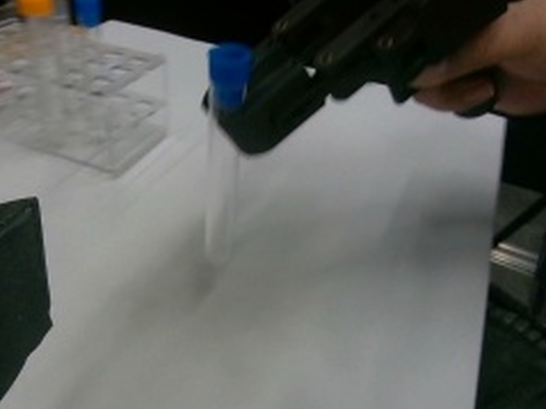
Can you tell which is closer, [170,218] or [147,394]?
[147,394]

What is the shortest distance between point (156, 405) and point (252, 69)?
0.528 feet

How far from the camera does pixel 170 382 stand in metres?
0.243

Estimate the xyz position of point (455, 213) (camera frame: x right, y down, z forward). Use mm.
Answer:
(137, 7, 382)

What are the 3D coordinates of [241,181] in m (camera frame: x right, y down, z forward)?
(-0.025, -0.018, 0.386)

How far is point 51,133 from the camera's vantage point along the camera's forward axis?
37.9 cm

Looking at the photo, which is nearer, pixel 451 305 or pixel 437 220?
pixel 451 305

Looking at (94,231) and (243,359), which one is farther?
(94,231)

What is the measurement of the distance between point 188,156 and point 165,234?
9.8cm

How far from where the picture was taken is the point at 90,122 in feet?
1.170

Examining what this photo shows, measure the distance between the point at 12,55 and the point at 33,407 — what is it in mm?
272

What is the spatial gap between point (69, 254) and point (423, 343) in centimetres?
21.7

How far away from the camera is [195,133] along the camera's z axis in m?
0.437

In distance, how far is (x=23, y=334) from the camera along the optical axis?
0.075m

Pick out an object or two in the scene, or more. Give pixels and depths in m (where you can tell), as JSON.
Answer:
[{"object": "worktop", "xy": [330, 302], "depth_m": 0.297}, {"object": "clear rack", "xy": [62, 97]}]

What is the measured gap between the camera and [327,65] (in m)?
0.183

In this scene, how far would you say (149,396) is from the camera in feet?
0.773

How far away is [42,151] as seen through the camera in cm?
39.0
